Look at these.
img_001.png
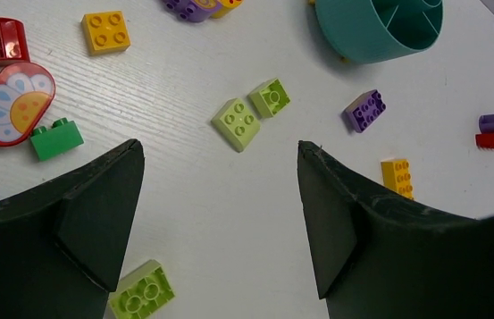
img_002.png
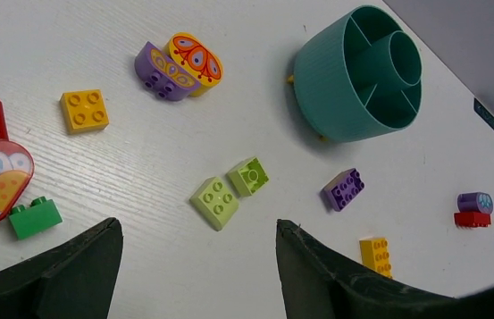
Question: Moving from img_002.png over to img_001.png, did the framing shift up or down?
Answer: Down

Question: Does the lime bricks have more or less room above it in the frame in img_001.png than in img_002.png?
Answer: Less

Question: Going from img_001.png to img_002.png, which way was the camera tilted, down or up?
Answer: Up

